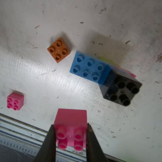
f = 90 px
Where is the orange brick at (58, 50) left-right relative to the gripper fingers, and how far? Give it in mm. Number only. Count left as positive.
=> 24
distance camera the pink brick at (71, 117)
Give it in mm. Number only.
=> 91
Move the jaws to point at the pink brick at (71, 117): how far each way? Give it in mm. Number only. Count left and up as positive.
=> (1, 14)
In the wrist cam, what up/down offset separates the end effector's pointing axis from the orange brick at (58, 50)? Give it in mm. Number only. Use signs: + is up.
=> 57
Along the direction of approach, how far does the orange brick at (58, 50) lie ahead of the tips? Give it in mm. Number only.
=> 110
